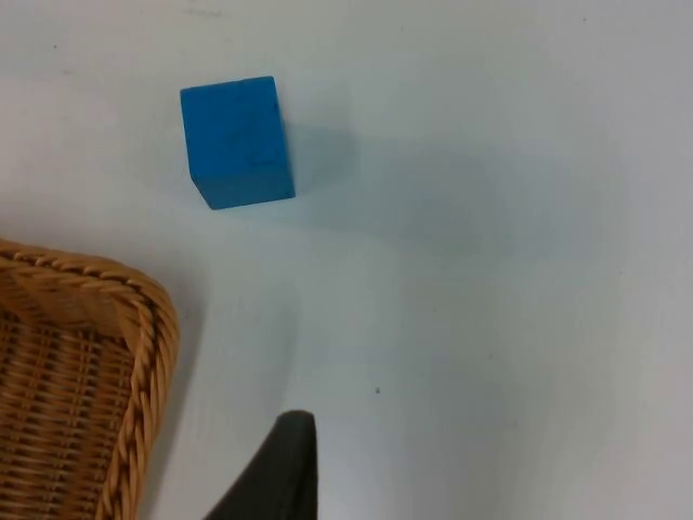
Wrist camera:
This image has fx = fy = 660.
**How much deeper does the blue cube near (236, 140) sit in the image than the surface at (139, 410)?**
roughly 4.8 cm

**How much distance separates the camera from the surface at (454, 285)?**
roughly 36.6 cm

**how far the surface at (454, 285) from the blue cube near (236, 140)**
roughly 14.1 cm

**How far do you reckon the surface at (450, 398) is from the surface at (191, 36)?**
roughly 26.7 cm

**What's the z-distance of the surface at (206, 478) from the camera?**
roughly 34.3 cm

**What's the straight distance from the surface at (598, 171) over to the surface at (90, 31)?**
roughly 31.7 cm

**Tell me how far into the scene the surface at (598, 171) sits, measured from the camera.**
roughly 38.1 cm

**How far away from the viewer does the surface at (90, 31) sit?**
roughly 41.1 cm

